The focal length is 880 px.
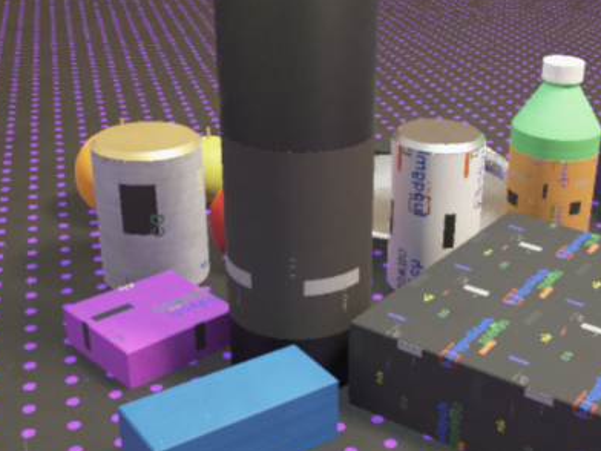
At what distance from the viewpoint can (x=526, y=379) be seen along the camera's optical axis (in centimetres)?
44.8

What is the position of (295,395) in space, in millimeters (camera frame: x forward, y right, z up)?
(472, -2, -89)

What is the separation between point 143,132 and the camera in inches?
25.35

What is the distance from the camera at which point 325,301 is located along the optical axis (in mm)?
514

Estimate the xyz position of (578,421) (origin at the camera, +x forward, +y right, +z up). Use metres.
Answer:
(0.428, 0.139, -0.099)

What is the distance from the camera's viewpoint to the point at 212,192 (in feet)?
2.569

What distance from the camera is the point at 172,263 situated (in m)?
0.640

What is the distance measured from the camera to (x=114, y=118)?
1031 millimetres

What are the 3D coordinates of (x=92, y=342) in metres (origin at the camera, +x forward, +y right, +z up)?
(0.572, -0.126, -0.072)

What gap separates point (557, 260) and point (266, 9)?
260mm

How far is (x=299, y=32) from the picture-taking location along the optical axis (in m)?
0.448

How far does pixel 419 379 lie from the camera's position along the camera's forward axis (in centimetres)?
48.7

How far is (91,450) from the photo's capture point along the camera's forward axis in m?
0.500
